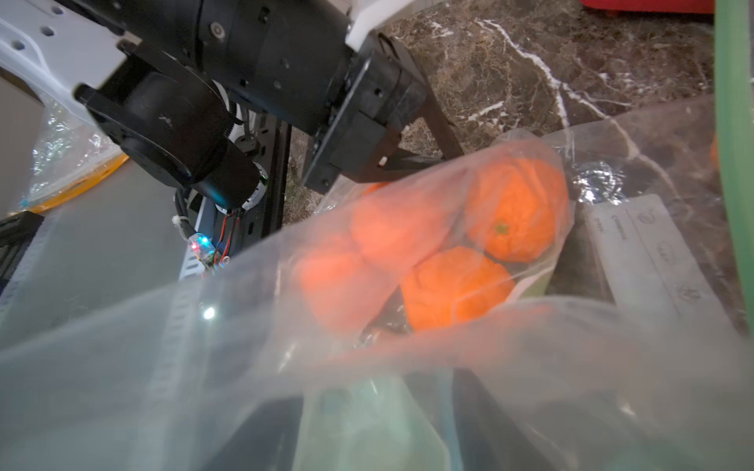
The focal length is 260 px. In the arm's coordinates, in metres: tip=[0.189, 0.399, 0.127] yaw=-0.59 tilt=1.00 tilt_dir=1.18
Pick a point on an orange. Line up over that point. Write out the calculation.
Orange: at (456, 285)
Spot straight below the gripper: (421, 387)
Gap right in the picture ≈ 0.032 m
Gap up in the picture ≈ 0.053 m
Picture right, in the arm's axes = (cos(yaw), sin(yaw)) = (cos(-0.59), sin(-0.59)) = (0.831, -0.556)
Picture up, in the arm's axes = (-sin(yaw), cos(yaw)) = (0.556, 0.831)
Move = gap right · picture right + gap up · picture up = 0.032 · (0.831, -0.556) + 0.053 · (0.556, 0.831) = (0.056, 0.026) m
Target = tip + move = (0.189, 0.399) + (0.056, 0.026) = (0.245, 0.425) m
Length of the move = √(0.056² + 0.026²) = 0.062 m
Lined up before the move (within 0.02 m)? 0.062 ≥ 0.02, so no
